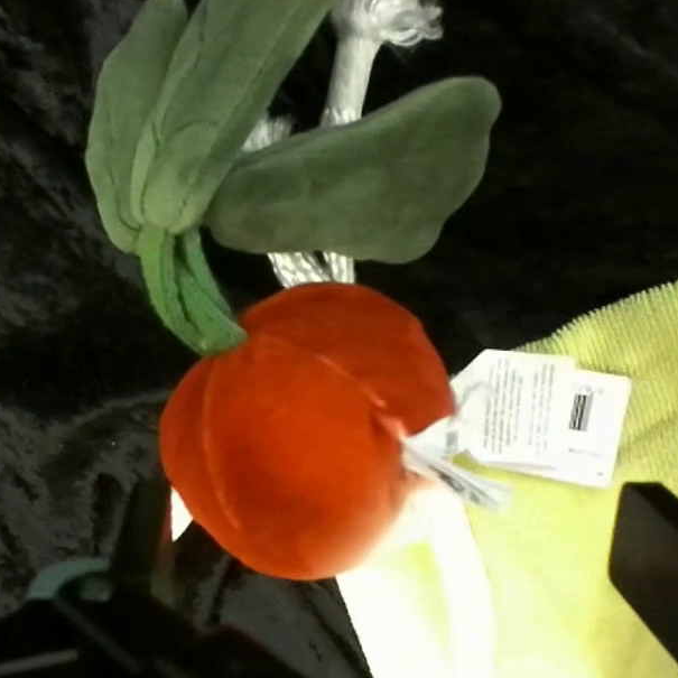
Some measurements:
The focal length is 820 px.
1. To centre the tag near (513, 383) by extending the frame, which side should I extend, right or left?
Right.
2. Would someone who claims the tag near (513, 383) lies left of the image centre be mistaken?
Yes.
